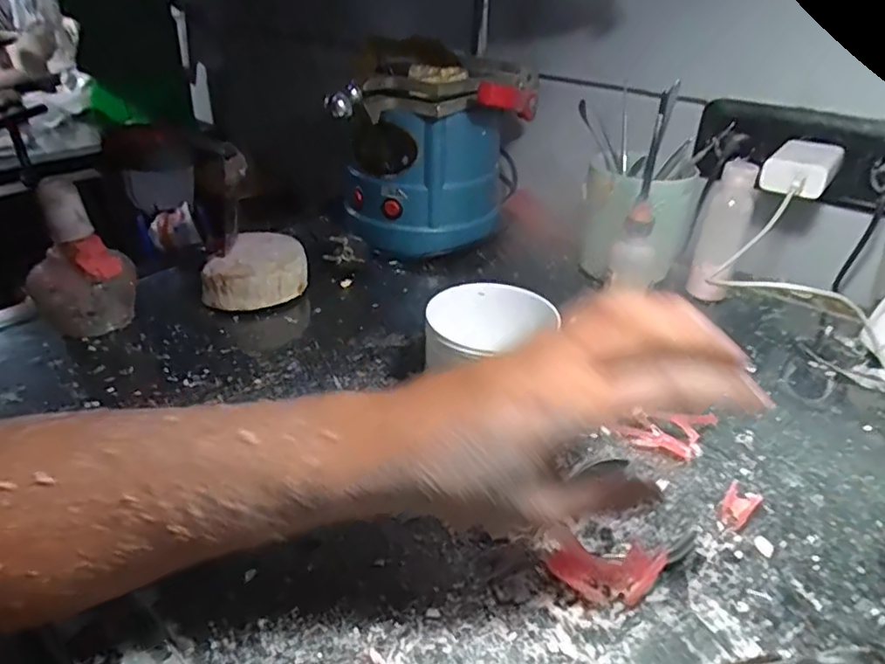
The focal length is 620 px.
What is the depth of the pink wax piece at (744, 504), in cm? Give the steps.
Opposite edges: (755, 493), (732, 530)
True size ~ 2.5 cm
Apparent size = sqrt((755 - 732)**2 + (530 - 493)**2) = 44 px
Distance from the camera = focal length * true size / apparent size = 620 * 2.5 / 44 = 35.2 cm
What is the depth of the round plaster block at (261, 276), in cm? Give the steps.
Opposite edges: (201, 271), (308, 271)
True size ~ 9.7 cm
Apparent size = 308 - 201 = 107 px
Distance from the camera = focal length * true size / apparent size = 620 * 9.7 / 107 = 56.2 cm
